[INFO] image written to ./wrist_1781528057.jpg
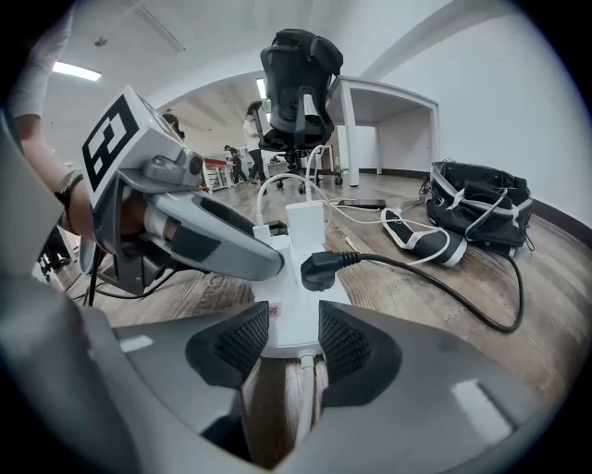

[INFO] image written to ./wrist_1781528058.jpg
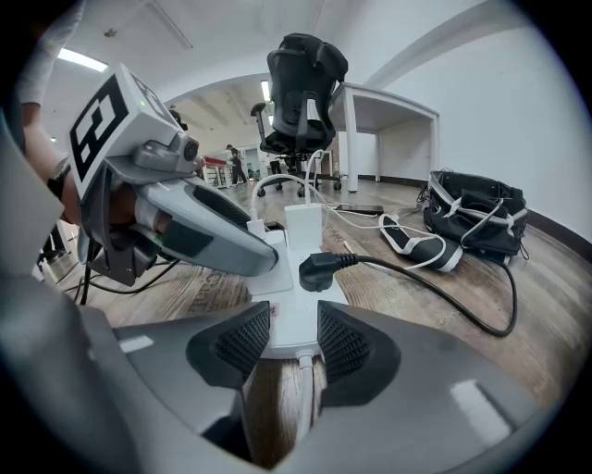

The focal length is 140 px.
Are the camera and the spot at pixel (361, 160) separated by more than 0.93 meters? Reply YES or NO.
YES
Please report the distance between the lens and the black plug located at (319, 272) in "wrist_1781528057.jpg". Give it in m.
0.124 meters
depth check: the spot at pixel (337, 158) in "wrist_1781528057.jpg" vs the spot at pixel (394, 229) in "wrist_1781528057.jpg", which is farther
the spot at pixel (337, 158) in "wrist_1781528057.jpg"
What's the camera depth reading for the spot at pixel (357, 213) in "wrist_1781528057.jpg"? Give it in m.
0.401 meters
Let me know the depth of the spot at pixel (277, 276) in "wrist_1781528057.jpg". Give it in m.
0.121 meters
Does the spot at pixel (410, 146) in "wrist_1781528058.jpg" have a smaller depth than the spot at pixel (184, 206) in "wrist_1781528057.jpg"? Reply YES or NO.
NO
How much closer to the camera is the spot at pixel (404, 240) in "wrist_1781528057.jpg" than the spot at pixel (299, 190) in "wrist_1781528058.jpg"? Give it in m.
0.667 meters
